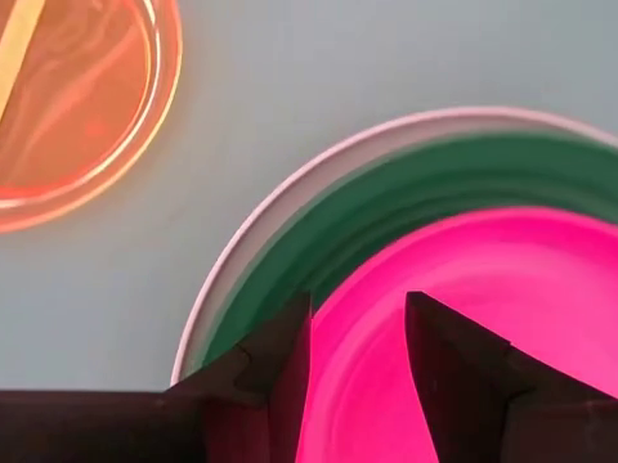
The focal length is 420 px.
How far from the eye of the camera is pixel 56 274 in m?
0.173

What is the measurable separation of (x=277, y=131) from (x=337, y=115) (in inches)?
1.13

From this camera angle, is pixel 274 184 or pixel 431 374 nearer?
pixel 431 374

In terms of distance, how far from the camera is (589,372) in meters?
0.157

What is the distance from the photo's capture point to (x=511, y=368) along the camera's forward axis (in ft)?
0.212

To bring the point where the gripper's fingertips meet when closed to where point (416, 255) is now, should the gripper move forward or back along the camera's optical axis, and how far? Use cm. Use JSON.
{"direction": "forward", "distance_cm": 4.5}

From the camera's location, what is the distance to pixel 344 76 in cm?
19.3

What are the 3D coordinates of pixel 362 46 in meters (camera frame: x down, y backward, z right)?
(-0.087, -0.196, 0.025)

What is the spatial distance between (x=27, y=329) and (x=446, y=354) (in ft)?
0.551

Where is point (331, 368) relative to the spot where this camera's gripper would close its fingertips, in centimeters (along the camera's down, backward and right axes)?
(2.9, -4.0, -0.4)

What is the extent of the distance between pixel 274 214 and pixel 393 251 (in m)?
0.055

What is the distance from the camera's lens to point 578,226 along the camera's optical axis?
0.151m

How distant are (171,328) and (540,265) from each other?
5.83 inches

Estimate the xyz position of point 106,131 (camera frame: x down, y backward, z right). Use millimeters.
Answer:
(-43, -182, -88)

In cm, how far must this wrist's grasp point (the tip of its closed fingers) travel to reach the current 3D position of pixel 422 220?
6.1

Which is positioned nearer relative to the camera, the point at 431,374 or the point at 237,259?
the point at 431,374

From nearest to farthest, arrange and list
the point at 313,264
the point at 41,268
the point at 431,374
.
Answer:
the point at 431,374
the point at 313,264
the point at 41,268

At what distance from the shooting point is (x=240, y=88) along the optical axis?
7.46 inches

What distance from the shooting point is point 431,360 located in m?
0.085

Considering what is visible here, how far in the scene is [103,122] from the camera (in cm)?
18.2

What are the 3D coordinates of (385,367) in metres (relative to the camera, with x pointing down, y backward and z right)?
(0.050, -0.153, 0.028)

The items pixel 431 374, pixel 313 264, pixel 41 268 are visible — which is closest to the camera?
pixel 431 374

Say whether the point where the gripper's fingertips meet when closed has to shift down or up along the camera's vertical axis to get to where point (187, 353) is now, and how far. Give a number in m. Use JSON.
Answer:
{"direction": "down", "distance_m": 0.028}

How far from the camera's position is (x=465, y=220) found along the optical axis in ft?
0.505

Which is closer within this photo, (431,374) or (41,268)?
(431,374)

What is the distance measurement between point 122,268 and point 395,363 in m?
0.117

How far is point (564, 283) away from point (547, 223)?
26 mm
